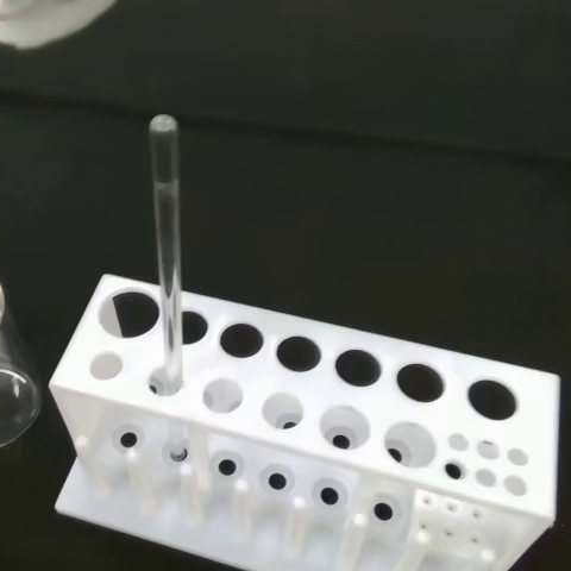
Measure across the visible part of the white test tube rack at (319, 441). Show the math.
Real size ≈ 22.7 cm
Edge pixels: (51, 393), (556, 507)
Size in pixels = √((556 − 51)² + (507 − 393)²) = 518 px
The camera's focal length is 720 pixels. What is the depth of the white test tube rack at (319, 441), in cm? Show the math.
Distance = focal length × real size ÷ size in pixels = 720 × 22.7 ÷ 518 = 31.6 cm
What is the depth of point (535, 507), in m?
0.298
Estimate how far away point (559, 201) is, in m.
0.510
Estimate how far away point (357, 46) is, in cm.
62.9
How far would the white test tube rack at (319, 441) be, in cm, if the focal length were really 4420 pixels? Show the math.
Distance = focal length × real size ÷ size in pixels = 4420 × 22.7 ÷ 518 = 193.7 cm
